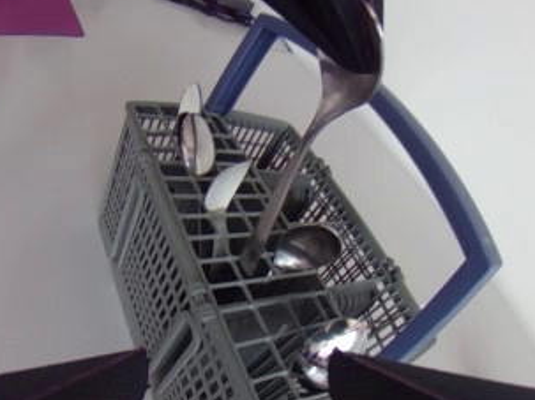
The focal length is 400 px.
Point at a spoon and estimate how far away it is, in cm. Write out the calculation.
Position in the image: (343, 333)
Opposite edges: (304, 378), (358, 319)
Size in pixels = sqrt((358 - 304)^2 + (378 - 319)^2) = 80 px
Physical size ≈ 3.5 cm
Depth = focal length * physical size / size in pixels = 400 * 3.5 / 80 = 17.5 cm
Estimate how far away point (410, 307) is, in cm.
24.8
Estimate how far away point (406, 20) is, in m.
0.676
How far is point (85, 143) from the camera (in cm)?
38.4
